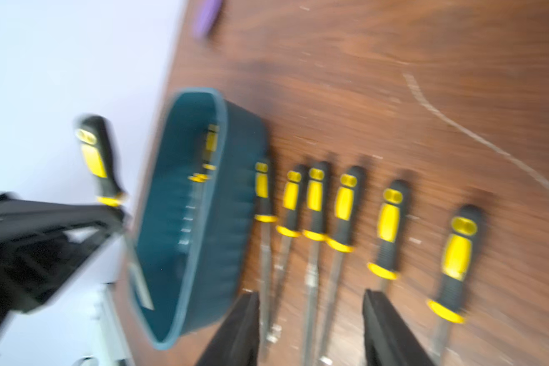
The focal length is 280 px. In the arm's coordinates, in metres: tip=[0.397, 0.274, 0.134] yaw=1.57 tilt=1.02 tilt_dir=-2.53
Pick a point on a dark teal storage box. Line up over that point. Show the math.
Dark teal storage box: at (209, 226)
Where the gripper would land: (433, 282)
Gap right in the image ≈ -0.181 m
Gap up in the image ≈ 0.035 m
Image right, in the arm's axes = (cos(yaw), sin(yaw)) = (cos(1.57), sin(1.57)) = (0.001, 1.000)
Image up, in the arm's axes = (-sin(yaw), cos(yaw)) = (-1.000, 0.001)
Move = gap right * image right + gap up * image up = -0.181 * (0.001, 1.000) + 0.035 * (-1.000, 0.001) = (-0.035, -0.181) m
New position = tip + move = (0.397, 0.274) + (-0.035, -0.181) = (0.362, 0.093) m
Length of the move = sqrt((-0.035)^2 + (-0.181)^2) = 0.184 m
Lined up before moving (within 0.02 m)? 0.184 >= 0.02, so no
